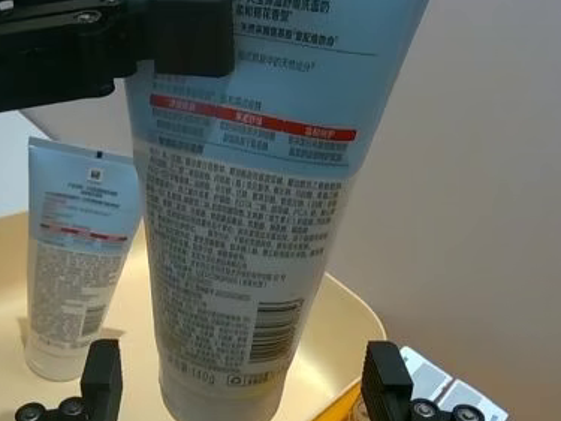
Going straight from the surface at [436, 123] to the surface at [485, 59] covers 4.9 centimeters.
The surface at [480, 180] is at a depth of 39.4 centimeters.
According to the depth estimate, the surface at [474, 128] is 38.9 centimeters from the camera.
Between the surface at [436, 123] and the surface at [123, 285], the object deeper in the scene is the surface at [123, 285].
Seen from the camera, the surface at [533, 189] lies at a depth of 37.6 centimeters.
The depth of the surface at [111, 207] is 34.4 centimeters.
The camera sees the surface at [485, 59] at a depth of 37.6 centimeters.
